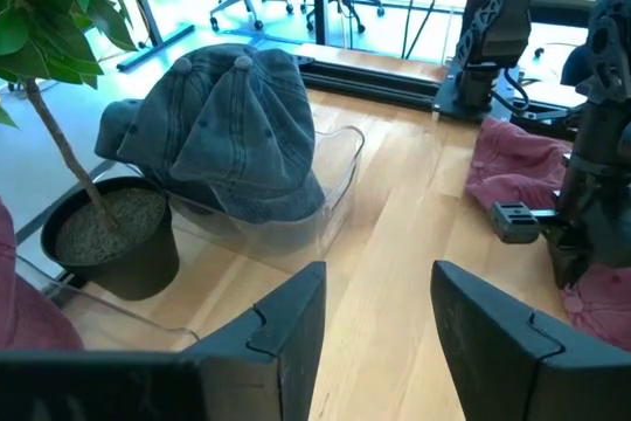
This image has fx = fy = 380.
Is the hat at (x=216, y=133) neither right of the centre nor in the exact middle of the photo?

Yes

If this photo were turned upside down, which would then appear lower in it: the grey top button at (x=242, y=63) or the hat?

The grey top button

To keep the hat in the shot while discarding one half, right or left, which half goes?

Right

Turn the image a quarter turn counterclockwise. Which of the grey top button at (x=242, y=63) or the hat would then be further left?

The grey top button

